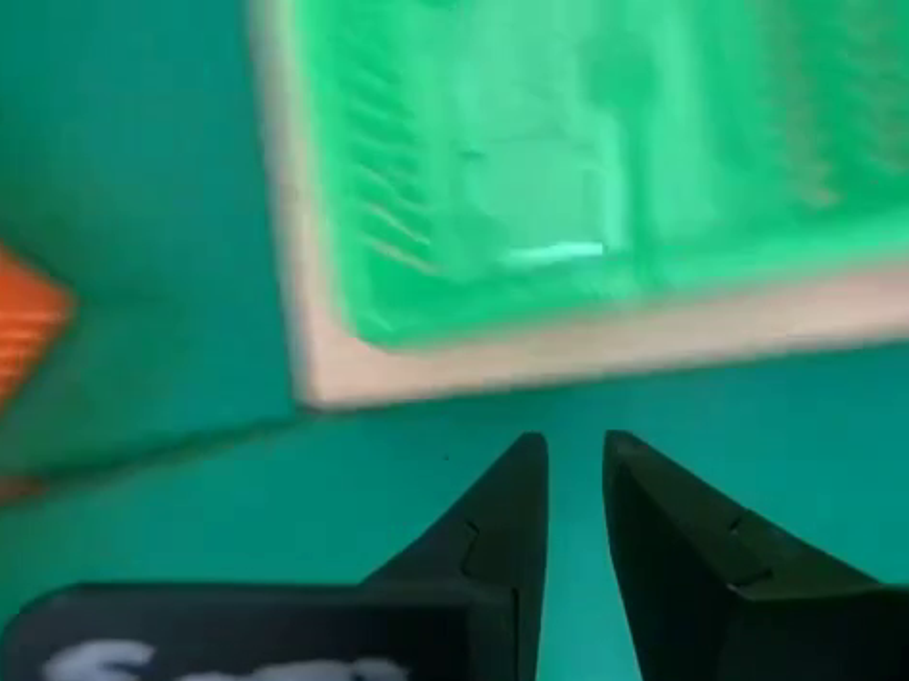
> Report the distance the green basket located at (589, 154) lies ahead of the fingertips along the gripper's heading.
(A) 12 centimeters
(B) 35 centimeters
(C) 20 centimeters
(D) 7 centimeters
D
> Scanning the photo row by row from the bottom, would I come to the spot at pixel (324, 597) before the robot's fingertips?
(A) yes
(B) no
A
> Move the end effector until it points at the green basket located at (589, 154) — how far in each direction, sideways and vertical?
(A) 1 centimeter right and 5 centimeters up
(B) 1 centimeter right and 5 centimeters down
A
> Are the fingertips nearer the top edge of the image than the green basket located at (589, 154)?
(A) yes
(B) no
B
